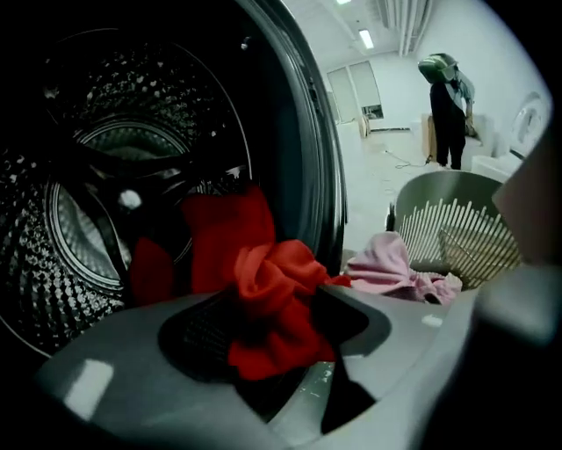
For this image, determine the depth of the red garment seen at (262, 286). Answer: about 3.1 inches
For this image, determine the depth of the point at (393, 168). Answer: about 52.1 inches
For this image, determine the depth of the point at (309, 261). Answer: about 4.1 inches
